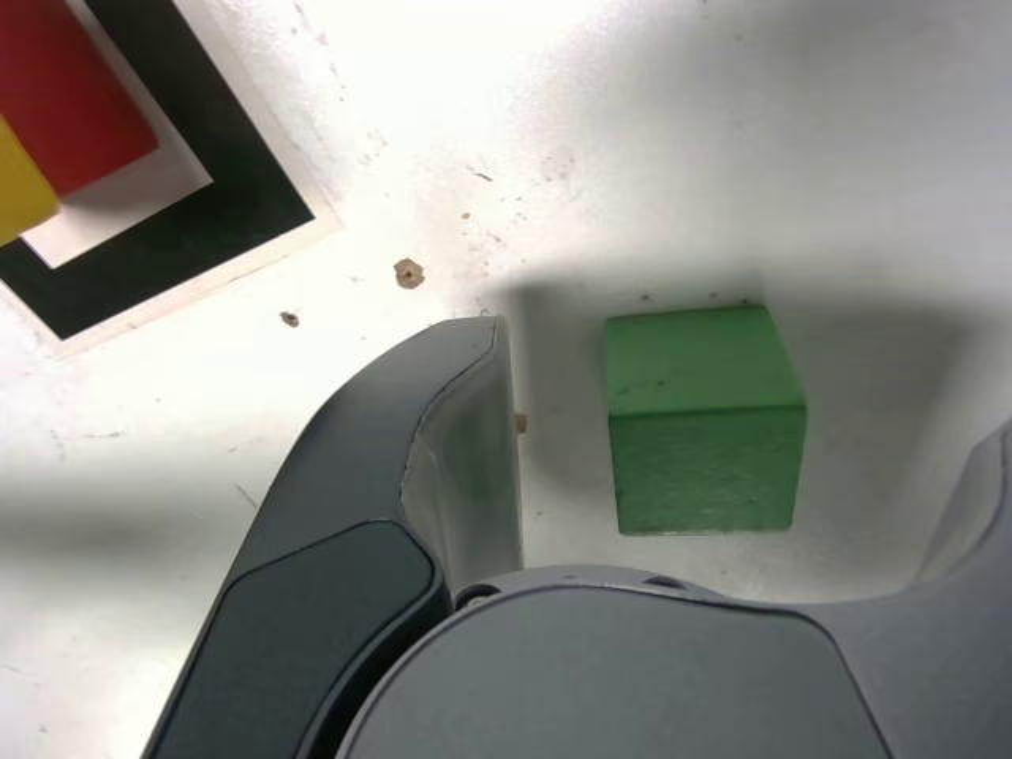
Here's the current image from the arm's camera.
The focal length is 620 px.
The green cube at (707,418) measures 3.8 centimetres across.
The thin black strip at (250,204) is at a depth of 15.3 centimetres.
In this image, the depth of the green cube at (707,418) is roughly 12.3 centimetres.
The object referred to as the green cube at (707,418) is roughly 5.4 centimetres long.
